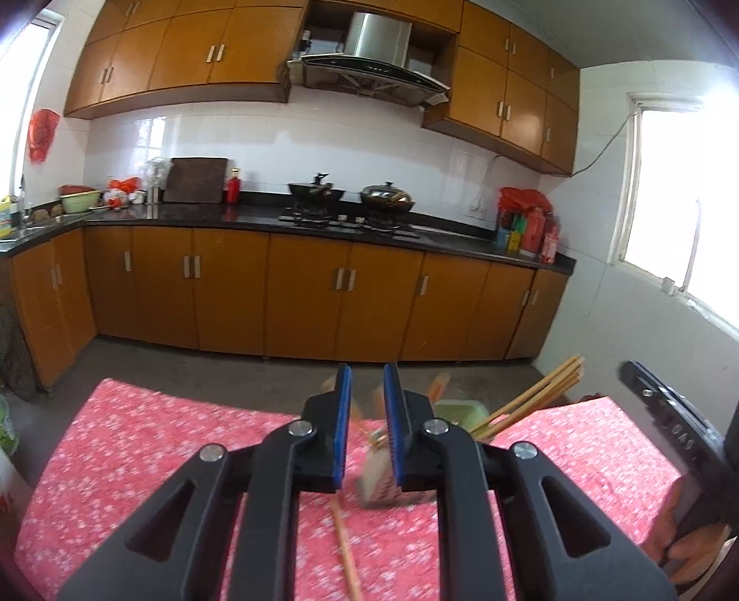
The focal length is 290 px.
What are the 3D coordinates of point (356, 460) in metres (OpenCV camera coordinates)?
(-0.018, 0.231, 0.376)

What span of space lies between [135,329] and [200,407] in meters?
1.350

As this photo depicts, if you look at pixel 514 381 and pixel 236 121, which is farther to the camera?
pixel 514 381

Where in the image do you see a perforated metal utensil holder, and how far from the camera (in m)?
(380,484), 0.277 m

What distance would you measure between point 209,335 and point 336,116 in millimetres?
1484

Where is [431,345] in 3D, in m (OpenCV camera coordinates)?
(0.363, 0.261, 1.665)

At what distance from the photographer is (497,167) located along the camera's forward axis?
1874 mm

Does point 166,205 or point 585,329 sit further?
point 585,329

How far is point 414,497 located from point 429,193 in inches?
73.80

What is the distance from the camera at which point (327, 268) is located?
1.353 m

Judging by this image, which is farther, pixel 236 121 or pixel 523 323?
pixel 523 323

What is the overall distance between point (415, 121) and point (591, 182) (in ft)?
4.253

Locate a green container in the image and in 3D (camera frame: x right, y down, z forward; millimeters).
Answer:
[458,409], at (105, 128, 316)

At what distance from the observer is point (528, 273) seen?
63.17 inches

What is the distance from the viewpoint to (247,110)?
55.56 inches

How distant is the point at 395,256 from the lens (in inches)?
55.06

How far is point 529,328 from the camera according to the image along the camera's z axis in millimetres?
1787

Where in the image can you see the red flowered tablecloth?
[131,441]

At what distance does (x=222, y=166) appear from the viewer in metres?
1.473

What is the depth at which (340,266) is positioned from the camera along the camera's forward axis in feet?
4.464
